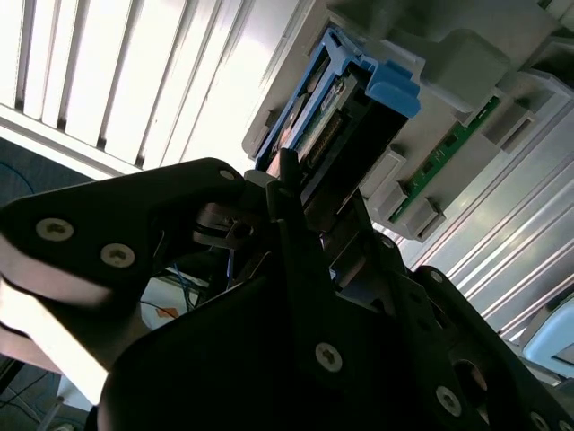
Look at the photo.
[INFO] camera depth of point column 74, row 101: 32.8 centimetres.
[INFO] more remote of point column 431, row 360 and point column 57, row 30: Point column 57, row 30.
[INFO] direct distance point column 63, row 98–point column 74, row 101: 1.1 centimetres.
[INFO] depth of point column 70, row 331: 6.5 centimetres.
